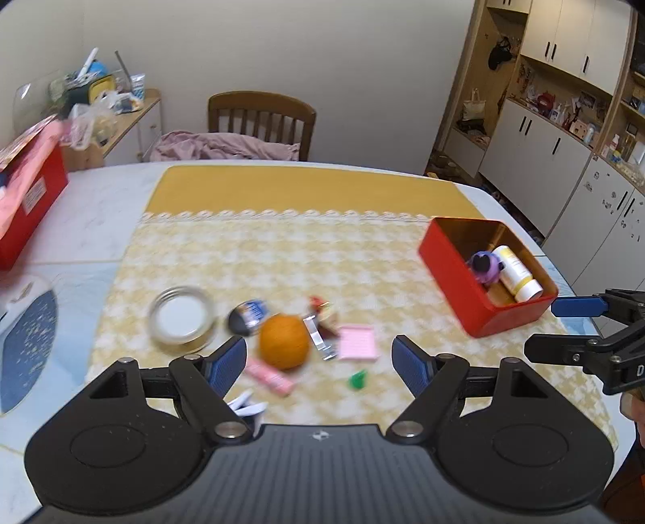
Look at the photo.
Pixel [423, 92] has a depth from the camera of 1163 millimeters.
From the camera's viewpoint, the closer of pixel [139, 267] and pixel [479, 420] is pixel [479, 420].
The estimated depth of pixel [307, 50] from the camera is 959 millimeters.
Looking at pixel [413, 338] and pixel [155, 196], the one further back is pixel [155, 196].
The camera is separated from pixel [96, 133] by 532 millimeters.
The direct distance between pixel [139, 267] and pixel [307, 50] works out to 1066 millimeters.
